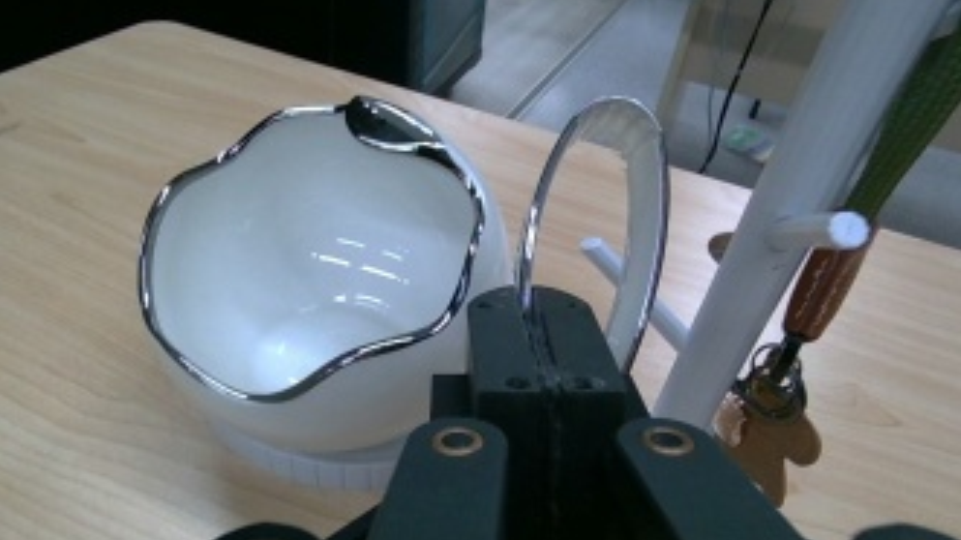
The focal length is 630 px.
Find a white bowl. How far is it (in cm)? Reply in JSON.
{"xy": [306, 265], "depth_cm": 27.6}
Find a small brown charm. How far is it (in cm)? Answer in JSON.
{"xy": [767, 445], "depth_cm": 21.6}
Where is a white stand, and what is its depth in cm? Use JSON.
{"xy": [817, 190], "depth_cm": 15.5}
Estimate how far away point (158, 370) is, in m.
0.283
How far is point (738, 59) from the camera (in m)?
1.294
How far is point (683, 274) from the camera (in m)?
0.370
